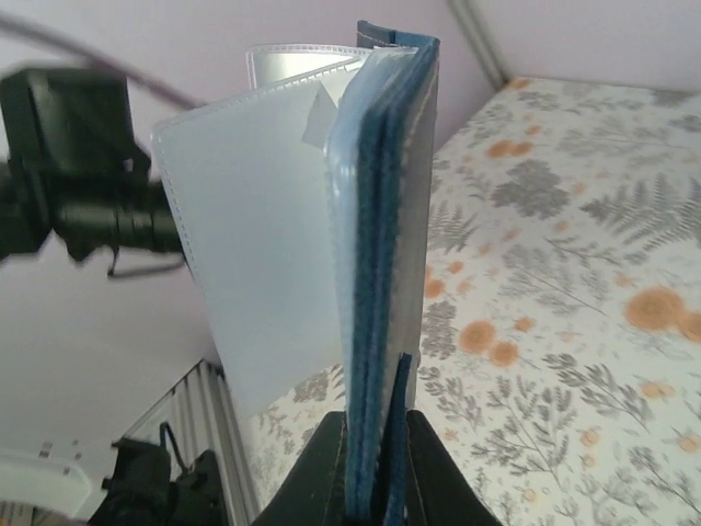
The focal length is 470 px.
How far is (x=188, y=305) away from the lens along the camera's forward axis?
79.8cm

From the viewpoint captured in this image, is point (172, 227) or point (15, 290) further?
point (15, 290)

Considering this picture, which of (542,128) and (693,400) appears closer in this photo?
(693,400)

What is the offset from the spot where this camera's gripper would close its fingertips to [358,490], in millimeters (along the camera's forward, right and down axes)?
(-24, -5, 0)

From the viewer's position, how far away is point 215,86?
0.68 m

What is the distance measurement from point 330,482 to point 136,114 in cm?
69.8

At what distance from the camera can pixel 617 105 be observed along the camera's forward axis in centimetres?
59.7

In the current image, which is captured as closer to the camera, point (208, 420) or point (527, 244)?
point (527, 244)

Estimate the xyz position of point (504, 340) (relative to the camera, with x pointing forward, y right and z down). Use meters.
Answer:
(0.483, 0.161, 0.081)

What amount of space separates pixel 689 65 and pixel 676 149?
108 millimetres

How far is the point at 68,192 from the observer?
33.2 cm

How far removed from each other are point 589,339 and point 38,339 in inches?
29.96

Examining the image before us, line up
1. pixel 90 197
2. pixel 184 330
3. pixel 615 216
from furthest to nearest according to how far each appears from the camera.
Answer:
pixel 184 330 → pixel 615 216 → pixel 90 197

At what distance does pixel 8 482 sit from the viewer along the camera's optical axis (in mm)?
440

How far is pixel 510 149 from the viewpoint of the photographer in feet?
2.23

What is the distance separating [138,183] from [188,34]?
39.7 cm

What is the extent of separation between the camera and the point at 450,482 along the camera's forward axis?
62 millimetres

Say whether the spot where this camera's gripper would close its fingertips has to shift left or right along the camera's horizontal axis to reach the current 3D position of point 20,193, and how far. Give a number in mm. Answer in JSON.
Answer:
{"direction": "left", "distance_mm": 226}

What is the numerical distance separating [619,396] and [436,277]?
0.27 m

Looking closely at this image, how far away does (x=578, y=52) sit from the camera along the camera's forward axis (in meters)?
0.64

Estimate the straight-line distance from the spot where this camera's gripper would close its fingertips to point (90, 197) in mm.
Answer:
312

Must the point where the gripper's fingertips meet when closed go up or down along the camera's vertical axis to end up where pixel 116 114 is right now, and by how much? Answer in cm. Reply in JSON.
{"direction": "up", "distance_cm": 13.1}

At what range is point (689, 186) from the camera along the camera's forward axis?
18.04 inches

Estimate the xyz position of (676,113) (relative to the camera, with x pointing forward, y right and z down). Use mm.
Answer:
(528, 380, -174)

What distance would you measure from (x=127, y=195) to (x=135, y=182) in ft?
0.04

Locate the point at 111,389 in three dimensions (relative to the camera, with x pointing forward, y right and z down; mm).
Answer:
(805, -403, 214)

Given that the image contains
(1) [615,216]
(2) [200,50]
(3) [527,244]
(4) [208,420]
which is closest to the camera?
(1) [615,216]
